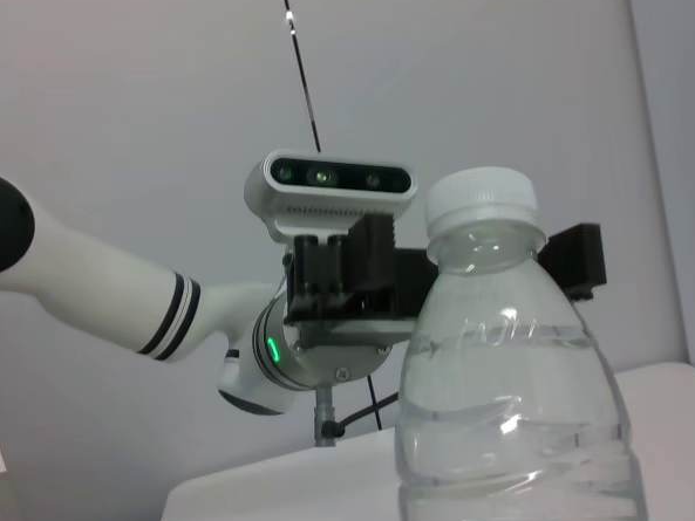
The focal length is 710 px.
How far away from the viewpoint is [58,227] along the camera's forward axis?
1.367ft

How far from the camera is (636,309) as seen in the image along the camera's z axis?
81.2cm

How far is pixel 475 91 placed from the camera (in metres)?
0.758

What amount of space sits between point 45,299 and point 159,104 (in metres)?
0.341

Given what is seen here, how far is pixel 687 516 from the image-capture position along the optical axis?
1.721 feet

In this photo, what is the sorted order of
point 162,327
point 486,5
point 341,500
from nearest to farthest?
point 162,327, point 341,500, point 486,5

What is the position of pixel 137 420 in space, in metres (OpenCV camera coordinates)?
(-0.222, 0.170, 0.756)

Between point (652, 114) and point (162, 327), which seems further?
point (652, 114)

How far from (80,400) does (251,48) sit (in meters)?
0.403

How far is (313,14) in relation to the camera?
0.730 m

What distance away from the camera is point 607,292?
0.805 m

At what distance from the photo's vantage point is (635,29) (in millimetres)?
756

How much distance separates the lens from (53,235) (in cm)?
41.1

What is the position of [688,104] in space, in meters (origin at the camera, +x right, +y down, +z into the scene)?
(0.334, -0.153, 0.703)

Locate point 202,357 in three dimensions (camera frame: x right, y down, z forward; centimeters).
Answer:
(-15.5, 10.4, 75.7)

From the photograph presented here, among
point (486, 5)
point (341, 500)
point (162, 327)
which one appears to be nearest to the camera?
point (162, 327)

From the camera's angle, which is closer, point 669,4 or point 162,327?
point 162,327

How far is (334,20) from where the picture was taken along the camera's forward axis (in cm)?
73.4

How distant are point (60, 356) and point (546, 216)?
1.758 ft

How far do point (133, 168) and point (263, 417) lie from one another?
300 millimetres

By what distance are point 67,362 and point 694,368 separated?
0.669m

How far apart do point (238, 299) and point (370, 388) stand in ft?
1.281

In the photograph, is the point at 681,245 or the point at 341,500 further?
the point at 681,245
